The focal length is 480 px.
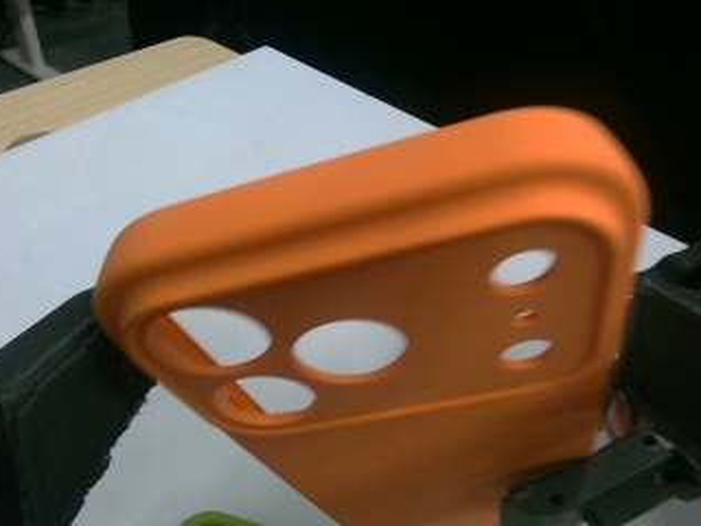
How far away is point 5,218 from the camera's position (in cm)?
27.1

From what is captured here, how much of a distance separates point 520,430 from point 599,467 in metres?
0.026

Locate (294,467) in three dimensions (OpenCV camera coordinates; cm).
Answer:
(-1.3, 4.6, 10.7)

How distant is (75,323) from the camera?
68 millimetres

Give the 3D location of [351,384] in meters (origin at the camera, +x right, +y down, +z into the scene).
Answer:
(0.000, 0.022, 0.086)

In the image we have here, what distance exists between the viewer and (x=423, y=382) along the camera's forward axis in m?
0.088

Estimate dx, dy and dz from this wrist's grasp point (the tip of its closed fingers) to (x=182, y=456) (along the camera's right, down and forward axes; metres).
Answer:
(-0.081, 0.077, 0.092)

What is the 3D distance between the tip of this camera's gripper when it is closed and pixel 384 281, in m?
0.048

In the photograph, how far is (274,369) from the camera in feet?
0.237

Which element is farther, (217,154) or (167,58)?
(167,58)

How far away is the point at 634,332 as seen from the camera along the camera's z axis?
0.268ft

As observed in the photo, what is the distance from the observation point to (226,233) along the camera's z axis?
0.193 ft

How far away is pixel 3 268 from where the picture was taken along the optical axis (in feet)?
0.814

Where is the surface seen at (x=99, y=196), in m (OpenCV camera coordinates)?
(-0.159, -0.042, 0.298)

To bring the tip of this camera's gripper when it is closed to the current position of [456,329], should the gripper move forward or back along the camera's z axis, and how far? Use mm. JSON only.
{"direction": "back", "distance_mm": 37}

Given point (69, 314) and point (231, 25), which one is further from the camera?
point (231, 25)

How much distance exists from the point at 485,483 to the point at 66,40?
2.096 meters

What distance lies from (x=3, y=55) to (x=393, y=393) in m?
1.946

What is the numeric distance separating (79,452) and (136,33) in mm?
1534

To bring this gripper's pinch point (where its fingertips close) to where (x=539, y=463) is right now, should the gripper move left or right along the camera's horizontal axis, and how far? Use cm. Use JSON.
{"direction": "right", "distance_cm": 3.8}

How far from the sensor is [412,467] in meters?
0.112

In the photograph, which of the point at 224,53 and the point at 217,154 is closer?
the point at 217,154

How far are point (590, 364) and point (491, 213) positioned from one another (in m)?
0.045

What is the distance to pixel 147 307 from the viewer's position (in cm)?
6.1

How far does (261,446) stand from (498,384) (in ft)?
0.162

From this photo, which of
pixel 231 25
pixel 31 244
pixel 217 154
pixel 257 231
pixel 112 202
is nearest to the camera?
pixel 257 231

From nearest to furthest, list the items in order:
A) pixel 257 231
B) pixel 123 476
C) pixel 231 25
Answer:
pixel 257 231
pixel 123 476
pixel 231 25
